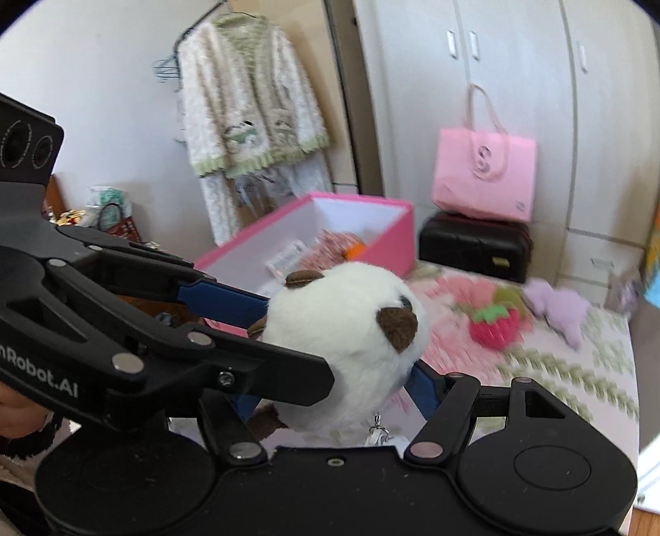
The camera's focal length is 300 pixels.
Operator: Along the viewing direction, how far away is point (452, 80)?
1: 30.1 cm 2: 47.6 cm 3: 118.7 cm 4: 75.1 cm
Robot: 4
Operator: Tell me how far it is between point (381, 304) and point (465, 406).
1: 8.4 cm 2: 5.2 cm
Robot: 2
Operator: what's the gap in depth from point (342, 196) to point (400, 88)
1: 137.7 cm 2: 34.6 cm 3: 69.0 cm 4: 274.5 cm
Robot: 2
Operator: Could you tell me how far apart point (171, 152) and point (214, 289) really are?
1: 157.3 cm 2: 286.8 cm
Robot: 1
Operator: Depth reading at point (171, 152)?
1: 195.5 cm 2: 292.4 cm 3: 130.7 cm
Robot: 3
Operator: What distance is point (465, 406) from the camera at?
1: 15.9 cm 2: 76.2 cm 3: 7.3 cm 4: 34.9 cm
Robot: 3
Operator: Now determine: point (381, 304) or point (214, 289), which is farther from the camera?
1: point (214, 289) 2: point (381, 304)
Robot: 1
